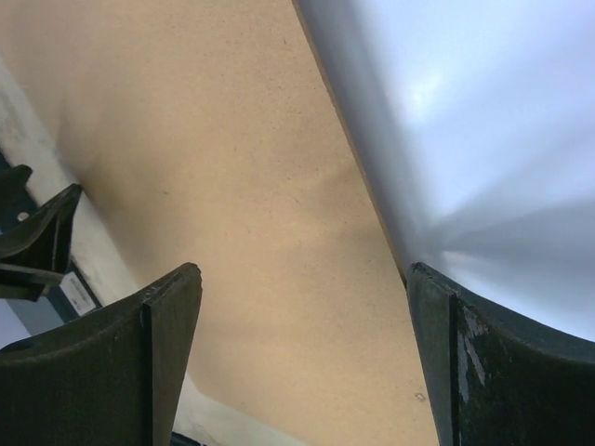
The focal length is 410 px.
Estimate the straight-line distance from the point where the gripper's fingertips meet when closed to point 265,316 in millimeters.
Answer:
124

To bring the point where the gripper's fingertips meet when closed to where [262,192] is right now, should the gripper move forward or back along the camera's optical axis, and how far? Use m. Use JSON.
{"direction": "forward", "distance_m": 0.059}

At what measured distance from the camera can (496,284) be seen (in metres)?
0.15

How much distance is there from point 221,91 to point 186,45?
0.03 meters

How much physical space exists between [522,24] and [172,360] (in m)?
0.14

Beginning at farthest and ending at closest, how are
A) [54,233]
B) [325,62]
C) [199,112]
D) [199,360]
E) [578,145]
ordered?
[199,360] → [54,233] → [199,112] → [325,62] → [578,145]

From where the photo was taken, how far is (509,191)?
0.13 meters

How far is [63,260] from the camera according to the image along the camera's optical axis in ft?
1.13

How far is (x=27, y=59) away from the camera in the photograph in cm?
30.8

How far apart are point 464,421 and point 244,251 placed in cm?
16.8

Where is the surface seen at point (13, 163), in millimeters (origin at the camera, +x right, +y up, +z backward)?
(-311, 66, -447)

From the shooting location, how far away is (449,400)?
10.4cm

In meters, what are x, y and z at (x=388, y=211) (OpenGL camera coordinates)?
(0.038, 0.005, -0.168)

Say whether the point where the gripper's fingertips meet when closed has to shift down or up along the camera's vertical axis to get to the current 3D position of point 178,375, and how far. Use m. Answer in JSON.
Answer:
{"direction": "down", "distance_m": 0.030}

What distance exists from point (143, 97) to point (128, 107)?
0.071ft

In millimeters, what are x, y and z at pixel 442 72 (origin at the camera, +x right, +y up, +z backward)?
(47, 49, -130)

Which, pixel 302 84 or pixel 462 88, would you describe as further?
pixel 302 84

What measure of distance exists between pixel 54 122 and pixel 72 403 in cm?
32.4

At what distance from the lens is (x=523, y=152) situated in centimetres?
12.6

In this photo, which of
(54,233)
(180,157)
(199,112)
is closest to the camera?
(199,112)

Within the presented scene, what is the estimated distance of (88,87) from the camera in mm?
270

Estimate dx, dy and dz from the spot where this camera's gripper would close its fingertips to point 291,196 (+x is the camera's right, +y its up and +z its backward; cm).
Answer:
(-0.5, 3.0, -4.6)

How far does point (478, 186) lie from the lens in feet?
0.46

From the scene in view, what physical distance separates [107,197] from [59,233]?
0.170 ft

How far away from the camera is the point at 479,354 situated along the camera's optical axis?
0.283 ft

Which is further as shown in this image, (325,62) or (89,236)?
(89,236)
